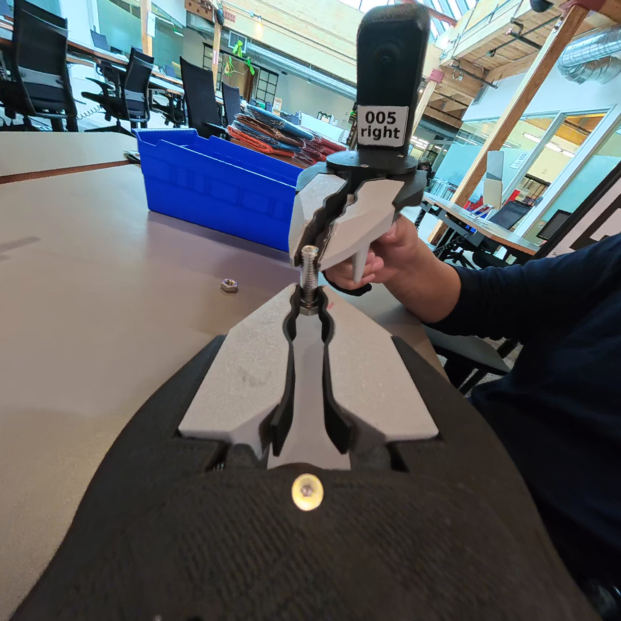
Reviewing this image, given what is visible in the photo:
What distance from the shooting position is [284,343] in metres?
0.092

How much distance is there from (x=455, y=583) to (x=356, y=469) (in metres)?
0.021

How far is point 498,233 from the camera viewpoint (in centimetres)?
199.7

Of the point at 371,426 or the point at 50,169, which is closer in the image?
the point at 371,426

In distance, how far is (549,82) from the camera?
4.047 metres

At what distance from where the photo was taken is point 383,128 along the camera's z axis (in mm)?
209

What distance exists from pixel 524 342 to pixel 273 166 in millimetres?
548

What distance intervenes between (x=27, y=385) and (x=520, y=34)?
258.93 inches

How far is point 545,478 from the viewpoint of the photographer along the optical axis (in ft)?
0.831

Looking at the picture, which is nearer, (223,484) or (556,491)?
(223,484)

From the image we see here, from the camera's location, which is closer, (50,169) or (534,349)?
(534,349)

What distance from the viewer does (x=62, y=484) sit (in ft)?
0.421

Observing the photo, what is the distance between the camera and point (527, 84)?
3.177 metres

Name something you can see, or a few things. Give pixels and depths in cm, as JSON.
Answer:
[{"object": "blue bin", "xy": [215, 188], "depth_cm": 36.9}, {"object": "grey bench", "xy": [101, 302], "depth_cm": 22.7}, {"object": "bolt", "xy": [308, 268], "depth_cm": 12.9}]

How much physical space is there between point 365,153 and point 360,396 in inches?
8.60

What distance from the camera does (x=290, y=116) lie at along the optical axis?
4272 millimetres

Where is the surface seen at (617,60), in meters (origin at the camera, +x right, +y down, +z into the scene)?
(3.777, -3.080, 3.208)

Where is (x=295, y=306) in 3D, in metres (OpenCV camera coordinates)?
(-0.007, -0.002, 0.126)
